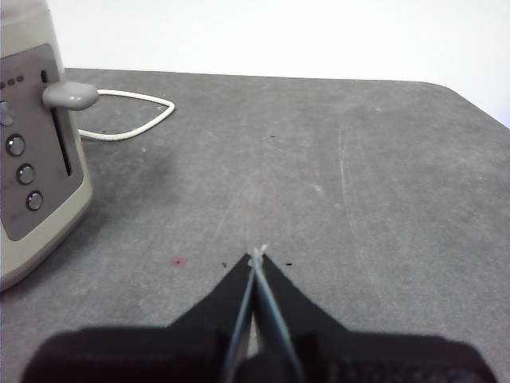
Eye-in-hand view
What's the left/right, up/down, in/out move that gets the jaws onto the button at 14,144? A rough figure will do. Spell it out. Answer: Left fifteen centimetres, up two centimetres, forward ten centimetres.
